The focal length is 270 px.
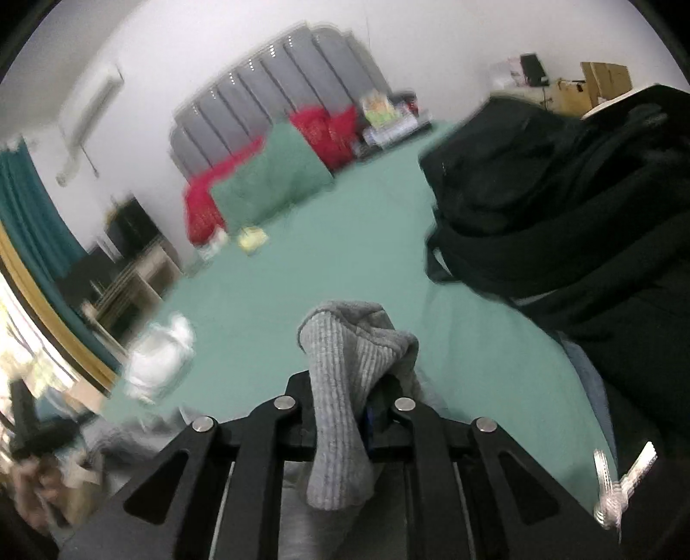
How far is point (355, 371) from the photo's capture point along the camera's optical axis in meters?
0.091

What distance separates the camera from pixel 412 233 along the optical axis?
1.372 ft

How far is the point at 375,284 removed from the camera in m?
0.364

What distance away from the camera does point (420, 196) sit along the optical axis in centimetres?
50.7

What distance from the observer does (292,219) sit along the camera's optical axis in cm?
83.1

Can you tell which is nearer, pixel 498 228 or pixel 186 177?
pixel 498 228

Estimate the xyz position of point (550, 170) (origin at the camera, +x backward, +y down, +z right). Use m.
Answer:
(-0.158, -0.098, 0.177)

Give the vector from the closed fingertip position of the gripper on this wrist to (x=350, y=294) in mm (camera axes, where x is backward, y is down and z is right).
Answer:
(-246, -23, 10)

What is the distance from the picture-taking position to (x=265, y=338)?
0.397 metres

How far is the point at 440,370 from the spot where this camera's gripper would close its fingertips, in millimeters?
130

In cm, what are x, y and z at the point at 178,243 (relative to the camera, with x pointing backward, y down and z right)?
(-179.4, -33.4, -130.1)

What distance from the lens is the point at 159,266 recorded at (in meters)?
1.630

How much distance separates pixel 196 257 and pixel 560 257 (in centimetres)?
154.1

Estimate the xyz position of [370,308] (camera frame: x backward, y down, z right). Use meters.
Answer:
(-0.117, 0.010, 0.012)

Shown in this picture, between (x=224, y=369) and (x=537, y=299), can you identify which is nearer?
(x=537, y=299)

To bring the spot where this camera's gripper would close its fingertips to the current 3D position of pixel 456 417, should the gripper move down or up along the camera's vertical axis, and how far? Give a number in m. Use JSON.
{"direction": "down", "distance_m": 0.068}

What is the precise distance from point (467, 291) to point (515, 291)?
62 mm

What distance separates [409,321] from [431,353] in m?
0.053

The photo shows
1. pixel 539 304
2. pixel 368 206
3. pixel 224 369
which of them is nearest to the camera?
pixel 539 304

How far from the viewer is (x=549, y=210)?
0.165m

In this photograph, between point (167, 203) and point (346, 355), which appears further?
point (167, 203)

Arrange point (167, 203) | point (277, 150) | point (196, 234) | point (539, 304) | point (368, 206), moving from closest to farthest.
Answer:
point (539, 304) < point (368, 206) < point (277, 150) < point (196, 234) < point (167, 203)

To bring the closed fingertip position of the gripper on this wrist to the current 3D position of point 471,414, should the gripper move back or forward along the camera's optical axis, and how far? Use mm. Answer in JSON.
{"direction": "forward", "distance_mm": 43}

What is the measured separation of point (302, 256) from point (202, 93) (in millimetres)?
1527

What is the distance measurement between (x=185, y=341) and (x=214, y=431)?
21.89 inches

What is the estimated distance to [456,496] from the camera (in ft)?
0.133

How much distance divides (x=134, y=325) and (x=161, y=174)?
3.709 ft
